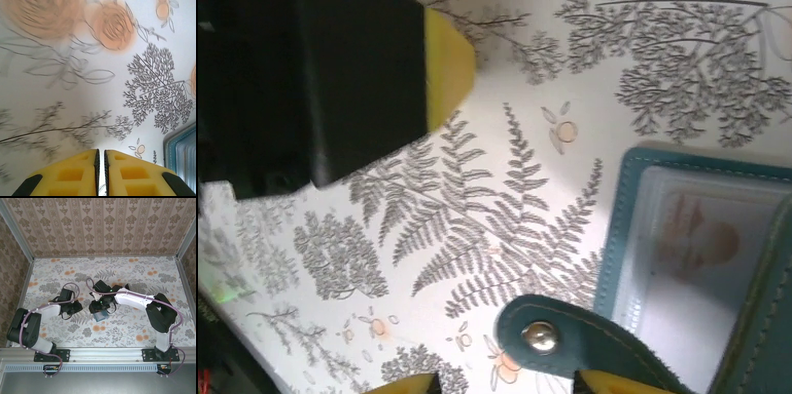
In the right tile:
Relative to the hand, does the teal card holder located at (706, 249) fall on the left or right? Right
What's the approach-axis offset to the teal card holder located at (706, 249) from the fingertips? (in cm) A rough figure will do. 4 centimeters
